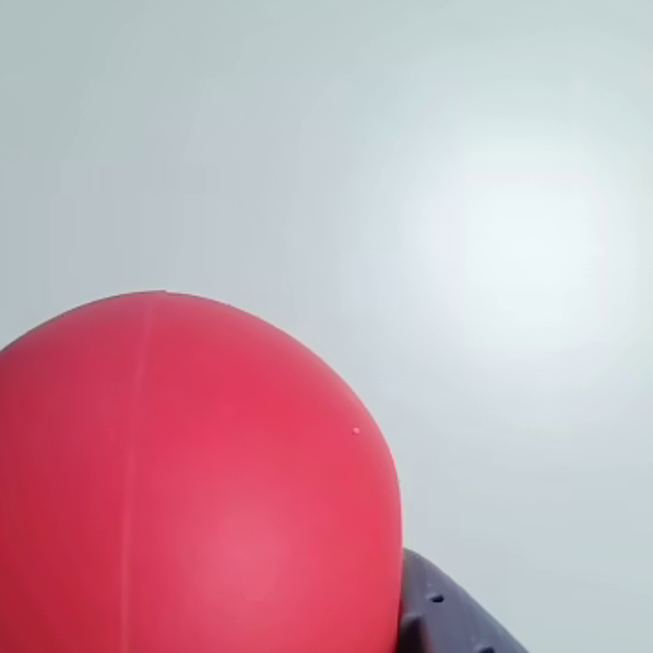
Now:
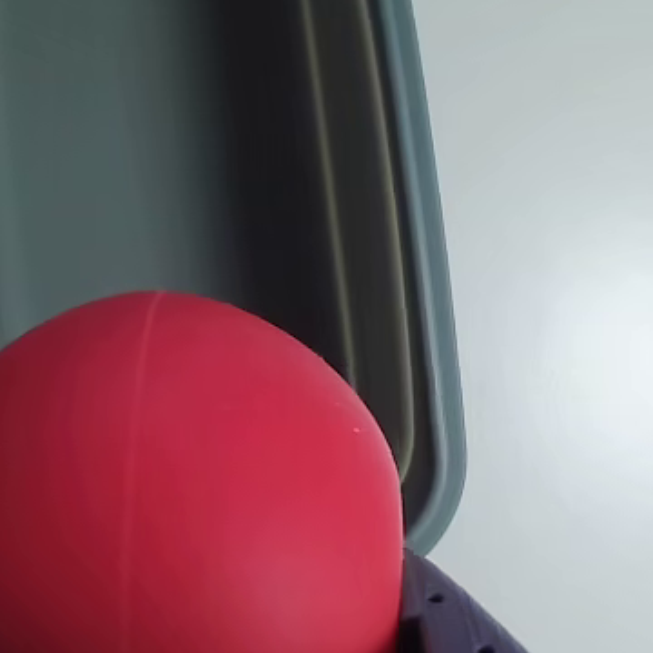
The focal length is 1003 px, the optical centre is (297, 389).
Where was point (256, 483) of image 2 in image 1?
moved
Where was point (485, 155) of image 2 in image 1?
[30, 186]
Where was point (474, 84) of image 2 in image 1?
[0, 130]
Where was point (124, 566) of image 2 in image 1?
moved
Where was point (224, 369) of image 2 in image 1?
moved
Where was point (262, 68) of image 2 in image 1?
out of view
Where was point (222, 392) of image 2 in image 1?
moved
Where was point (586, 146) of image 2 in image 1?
[118, 127]
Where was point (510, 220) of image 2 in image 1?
[74, 231]
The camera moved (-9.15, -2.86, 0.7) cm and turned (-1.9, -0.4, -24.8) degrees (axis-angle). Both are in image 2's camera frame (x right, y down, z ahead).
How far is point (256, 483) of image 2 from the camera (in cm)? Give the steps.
Same point in image 1: it moved, so can't triangulate
Estimated depth ≈ 10.2 cm
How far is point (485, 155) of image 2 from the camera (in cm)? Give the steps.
Same point in image 1: (30, 186)
Lens distortion: too large to triangulate
Estimated depth ≈ 26.1 cm
